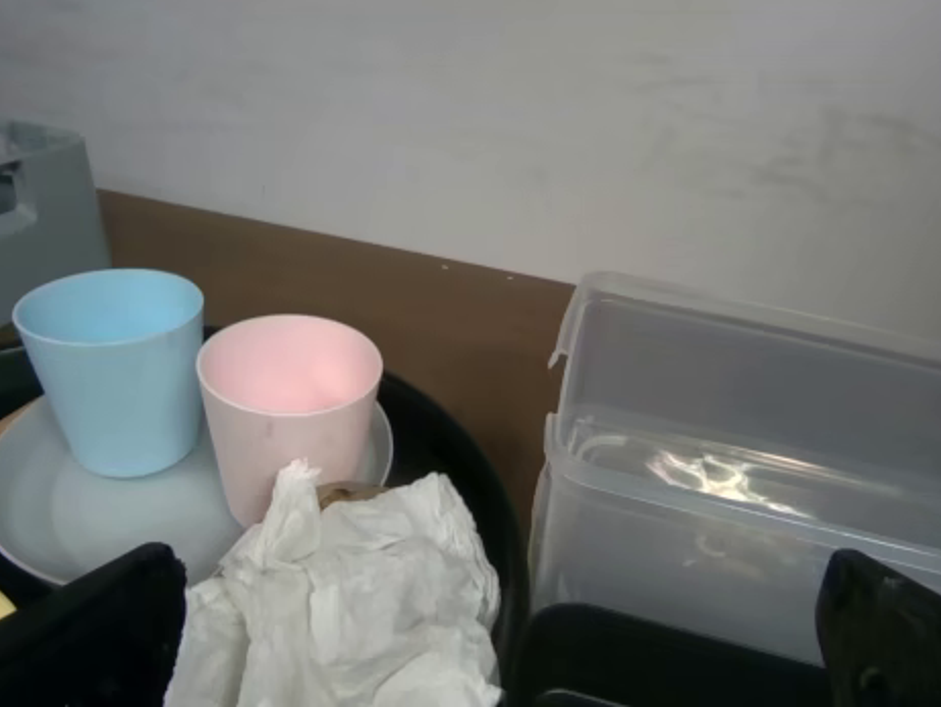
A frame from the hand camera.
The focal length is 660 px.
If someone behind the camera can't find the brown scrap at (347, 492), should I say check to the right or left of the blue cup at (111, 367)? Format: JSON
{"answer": "right"}

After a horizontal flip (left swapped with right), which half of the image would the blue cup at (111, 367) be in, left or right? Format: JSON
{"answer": "right"}

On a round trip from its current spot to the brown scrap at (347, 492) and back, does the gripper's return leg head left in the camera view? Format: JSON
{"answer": "no"}

